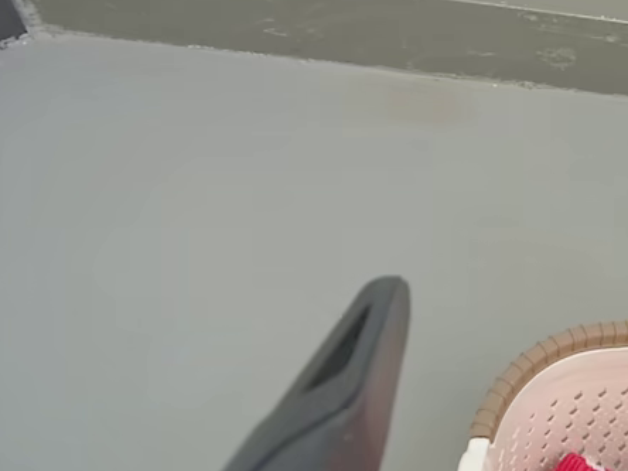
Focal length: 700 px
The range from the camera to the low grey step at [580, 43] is 532 millimetres.
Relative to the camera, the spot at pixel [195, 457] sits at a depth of 411 millimetres.
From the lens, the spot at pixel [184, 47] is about 629 millimetres away.
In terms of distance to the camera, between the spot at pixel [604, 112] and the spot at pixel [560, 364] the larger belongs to the spot at pixel [604, 112].
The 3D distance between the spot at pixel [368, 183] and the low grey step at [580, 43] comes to 209 millimetres.
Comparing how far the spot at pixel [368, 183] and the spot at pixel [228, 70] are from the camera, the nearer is the spot at pixel [368, 183].
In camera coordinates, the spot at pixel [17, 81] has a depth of 615 millimetres.
